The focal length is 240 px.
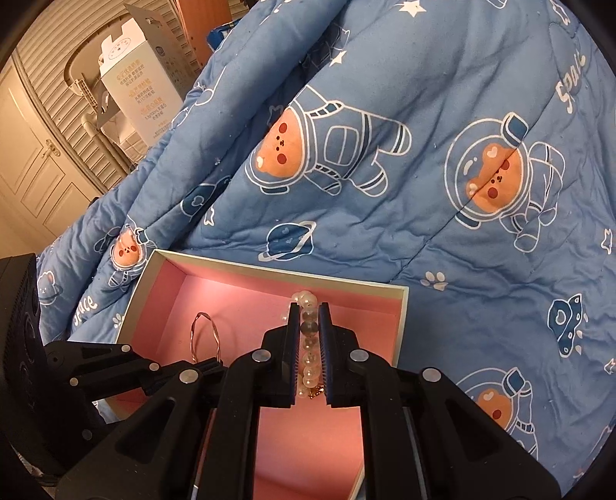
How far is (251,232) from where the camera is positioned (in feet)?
0.68

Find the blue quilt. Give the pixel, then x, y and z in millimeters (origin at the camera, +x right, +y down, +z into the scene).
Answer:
(423, 153), at (72, -58, 125)

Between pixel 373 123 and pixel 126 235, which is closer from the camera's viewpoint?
pixel 373 123

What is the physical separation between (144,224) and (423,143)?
243mm

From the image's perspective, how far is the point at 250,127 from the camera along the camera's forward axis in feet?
0.58

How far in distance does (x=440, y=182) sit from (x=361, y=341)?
0.383 feet

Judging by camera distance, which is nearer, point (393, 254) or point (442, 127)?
point (442, 127)

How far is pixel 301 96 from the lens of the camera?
0.13 metres

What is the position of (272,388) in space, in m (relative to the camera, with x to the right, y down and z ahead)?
(-0.012, 0.046, 0.067)

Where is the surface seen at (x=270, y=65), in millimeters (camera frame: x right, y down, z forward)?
(-28, -140, 140)

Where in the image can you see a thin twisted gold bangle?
(192,331)

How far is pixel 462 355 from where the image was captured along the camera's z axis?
120 millimetres

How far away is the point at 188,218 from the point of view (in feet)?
0.68

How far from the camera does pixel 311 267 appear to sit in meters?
0.19

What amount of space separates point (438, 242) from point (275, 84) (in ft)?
0.57

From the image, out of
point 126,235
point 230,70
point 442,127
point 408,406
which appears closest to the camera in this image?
point 408,406

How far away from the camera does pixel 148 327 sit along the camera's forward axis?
17.1cm

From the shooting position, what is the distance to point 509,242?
4.88 inches

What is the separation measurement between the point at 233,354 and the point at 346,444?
0.11 m

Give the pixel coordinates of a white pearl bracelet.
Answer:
(308, 339)

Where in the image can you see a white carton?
(134, 84)
